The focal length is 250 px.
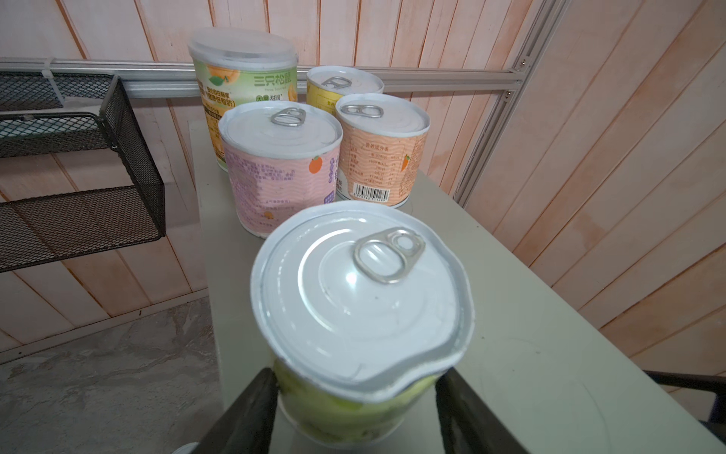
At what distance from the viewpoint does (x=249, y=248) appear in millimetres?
170

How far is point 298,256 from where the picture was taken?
0.091 meters

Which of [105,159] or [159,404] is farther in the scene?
[159,404]

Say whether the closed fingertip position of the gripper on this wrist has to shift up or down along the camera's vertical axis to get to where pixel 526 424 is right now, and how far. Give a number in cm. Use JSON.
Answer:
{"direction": "down", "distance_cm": 3.3}

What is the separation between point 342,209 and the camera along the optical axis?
110 mm

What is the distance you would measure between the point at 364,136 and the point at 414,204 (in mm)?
79

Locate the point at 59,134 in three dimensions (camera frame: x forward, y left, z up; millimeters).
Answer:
(203, 236, 75)

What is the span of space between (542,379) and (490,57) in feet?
2.090

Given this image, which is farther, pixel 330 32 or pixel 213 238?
pixel 330 32

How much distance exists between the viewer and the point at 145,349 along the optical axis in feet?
1.450

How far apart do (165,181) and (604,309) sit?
921 millimetres

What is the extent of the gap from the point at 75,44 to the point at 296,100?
282mm

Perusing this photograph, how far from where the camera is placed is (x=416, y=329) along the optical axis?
7.7 cm

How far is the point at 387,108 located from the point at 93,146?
251 mm

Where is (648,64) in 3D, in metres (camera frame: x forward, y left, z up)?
(0.447, -0.513, 0.278)

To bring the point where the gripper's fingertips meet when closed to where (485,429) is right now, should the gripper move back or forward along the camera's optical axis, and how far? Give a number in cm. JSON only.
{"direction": "back", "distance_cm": 3.0}

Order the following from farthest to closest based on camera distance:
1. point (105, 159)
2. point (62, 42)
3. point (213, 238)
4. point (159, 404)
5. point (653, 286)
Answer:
point (653, 286), point (159, 404), point (105, 159), point (62, 42), point (213, 238)

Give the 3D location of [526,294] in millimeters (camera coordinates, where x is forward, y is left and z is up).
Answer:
(175, -117, -39)

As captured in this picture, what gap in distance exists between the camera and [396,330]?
77mm

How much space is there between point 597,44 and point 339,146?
65.1 cm

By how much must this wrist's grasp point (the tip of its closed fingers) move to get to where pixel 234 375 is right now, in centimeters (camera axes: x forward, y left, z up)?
(2.4, 5.5, -1.0)

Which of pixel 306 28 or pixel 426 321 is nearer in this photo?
pixel 426 321

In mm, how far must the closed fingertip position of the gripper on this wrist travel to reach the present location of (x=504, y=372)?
92

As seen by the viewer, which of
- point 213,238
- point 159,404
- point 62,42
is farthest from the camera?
point 159,404

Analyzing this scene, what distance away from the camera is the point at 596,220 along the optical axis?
0.556 metres

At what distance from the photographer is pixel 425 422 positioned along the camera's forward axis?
11.5cm

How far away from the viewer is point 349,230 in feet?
0.334
